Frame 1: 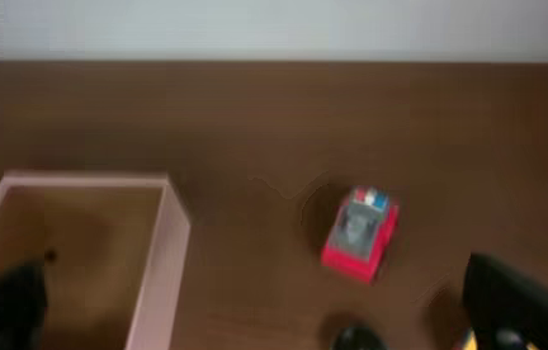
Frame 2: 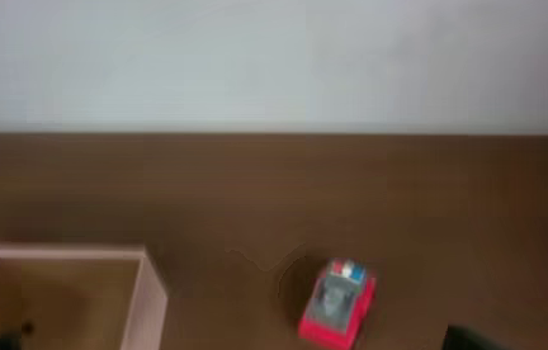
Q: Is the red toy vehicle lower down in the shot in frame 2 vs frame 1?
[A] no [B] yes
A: [B] yes
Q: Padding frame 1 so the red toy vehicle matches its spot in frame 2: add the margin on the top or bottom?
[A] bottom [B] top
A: [B] top
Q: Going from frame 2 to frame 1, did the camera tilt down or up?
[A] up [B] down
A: [B] down
